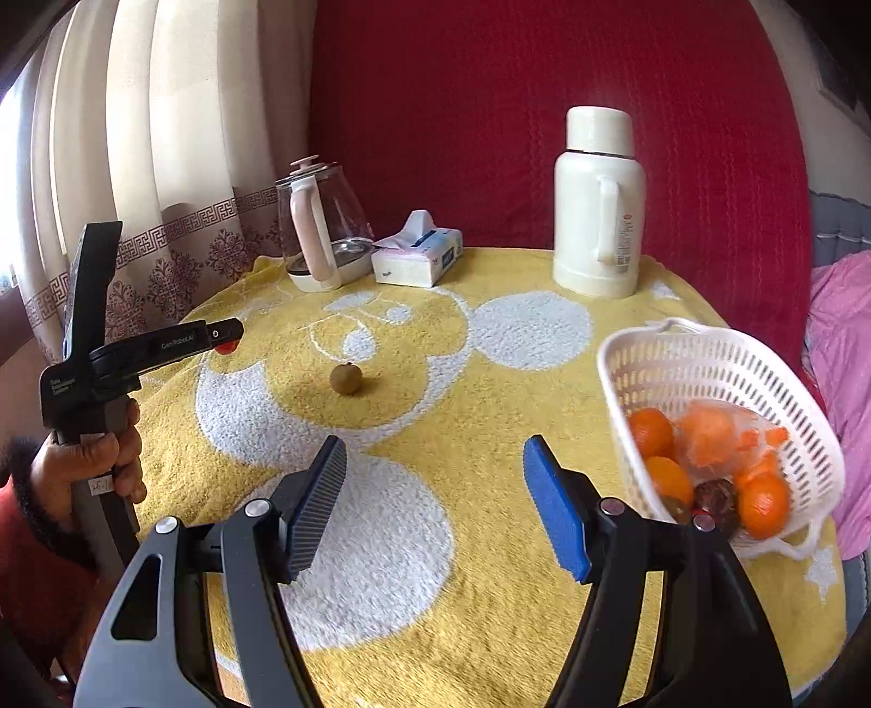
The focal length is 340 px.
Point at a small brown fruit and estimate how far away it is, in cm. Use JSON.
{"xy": [346, 379], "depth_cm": 27.7}
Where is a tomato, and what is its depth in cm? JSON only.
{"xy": [227, 346], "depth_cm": 24.2}
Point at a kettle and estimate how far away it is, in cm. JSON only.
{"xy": [321, 229], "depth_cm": 40.8}
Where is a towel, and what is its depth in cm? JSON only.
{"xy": [436, 599], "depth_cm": 13.9}
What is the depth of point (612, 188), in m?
0.285
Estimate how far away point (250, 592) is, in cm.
4.7
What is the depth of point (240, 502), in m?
0.195
